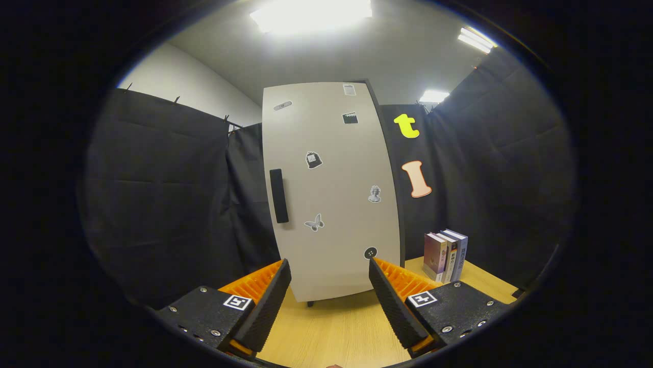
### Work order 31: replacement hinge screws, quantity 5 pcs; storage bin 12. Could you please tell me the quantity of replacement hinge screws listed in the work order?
5 pcs

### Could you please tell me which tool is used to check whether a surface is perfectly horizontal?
A spirit level

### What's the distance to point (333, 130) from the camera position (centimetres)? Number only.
33.8

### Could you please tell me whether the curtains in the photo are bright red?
No, the curtains are black.

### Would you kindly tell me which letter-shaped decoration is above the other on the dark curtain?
The yellow "t" is above the "I".

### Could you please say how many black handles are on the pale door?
One handle.

